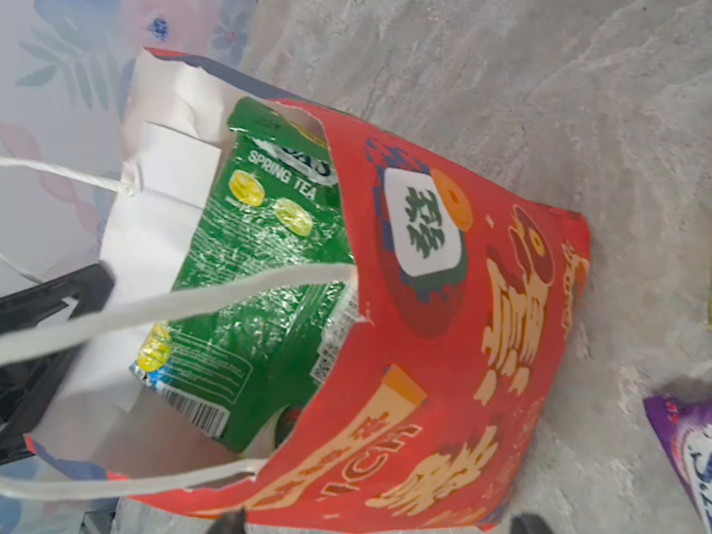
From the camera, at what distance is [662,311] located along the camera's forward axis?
33.2 centimetres

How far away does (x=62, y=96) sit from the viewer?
0.661 metres

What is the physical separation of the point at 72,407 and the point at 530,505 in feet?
0.896

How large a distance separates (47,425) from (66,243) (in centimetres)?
46.1

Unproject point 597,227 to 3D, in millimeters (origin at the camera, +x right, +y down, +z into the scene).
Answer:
(159, -25, 366)

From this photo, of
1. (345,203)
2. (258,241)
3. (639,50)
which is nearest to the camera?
(345,203)

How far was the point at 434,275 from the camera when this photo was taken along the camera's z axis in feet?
0.634

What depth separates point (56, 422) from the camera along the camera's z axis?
0.285 meters

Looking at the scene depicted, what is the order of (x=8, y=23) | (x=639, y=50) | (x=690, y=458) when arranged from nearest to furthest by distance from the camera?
(x=690, y=458) < (x=639, y=50) < (x=8, y=23)

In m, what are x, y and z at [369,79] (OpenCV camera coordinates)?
(0.013, -0.174, 0.548)

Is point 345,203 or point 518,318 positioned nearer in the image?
point 345,203

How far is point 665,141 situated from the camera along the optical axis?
13.57 inches

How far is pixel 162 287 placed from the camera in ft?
0.996

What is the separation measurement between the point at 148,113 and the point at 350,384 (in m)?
0.180

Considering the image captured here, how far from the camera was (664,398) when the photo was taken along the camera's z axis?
31.1 centimetres

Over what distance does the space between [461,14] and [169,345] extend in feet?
1.206

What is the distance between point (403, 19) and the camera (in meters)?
0.530

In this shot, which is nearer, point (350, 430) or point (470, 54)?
point (350, 430)

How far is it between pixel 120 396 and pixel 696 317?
0.313 meters

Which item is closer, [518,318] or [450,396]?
[450,396]

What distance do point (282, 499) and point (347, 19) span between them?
504mm

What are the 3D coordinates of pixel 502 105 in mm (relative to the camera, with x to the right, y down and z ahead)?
(115, -120, 435)

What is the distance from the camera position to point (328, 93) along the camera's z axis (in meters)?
0.589
